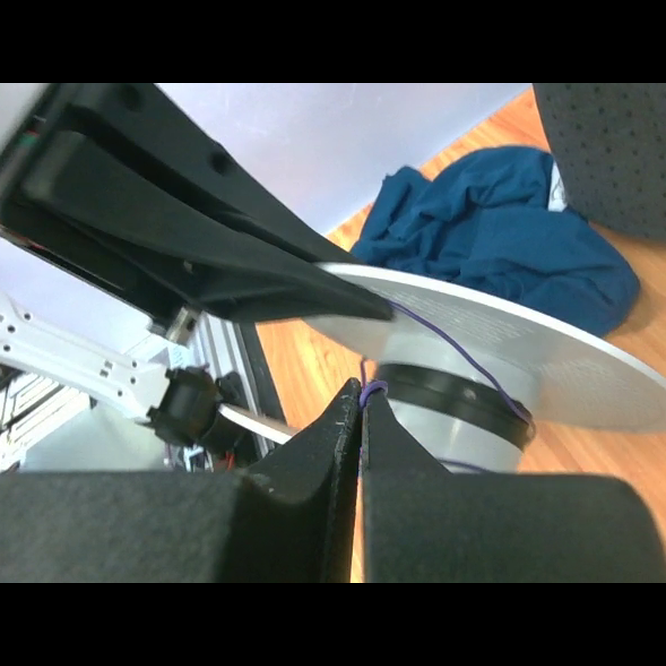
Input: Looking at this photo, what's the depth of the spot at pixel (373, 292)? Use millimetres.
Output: Seen from the camera, the spot at pixel (373, 292) lies at a depth of 181 mm.
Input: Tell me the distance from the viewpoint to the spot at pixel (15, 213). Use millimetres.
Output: The distance between the lens and the spot at pixel (15, 213) is 146 mm.
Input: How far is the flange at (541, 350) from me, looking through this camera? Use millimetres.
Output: From the look of it, the flange at (541, 350) is 166 mm from the camera.
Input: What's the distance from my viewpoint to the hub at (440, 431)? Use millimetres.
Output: The depth of the hub at (440, 431) is 191 mm.
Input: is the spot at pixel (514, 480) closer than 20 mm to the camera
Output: No
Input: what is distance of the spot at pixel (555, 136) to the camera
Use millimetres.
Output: In this image, the depth of the spot at pixel (555, 136) is roughly 433 mm.
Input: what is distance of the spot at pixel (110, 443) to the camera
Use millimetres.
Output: The z-distance from the camera to the spot at pixel (110, 443) is 829 mm.
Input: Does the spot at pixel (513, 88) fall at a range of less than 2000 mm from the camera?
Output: Yes
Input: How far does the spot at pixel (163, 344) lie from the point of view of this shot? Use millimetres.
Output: From the look of it, the spot at pixel (163, 344) is 886 mm from the camera.
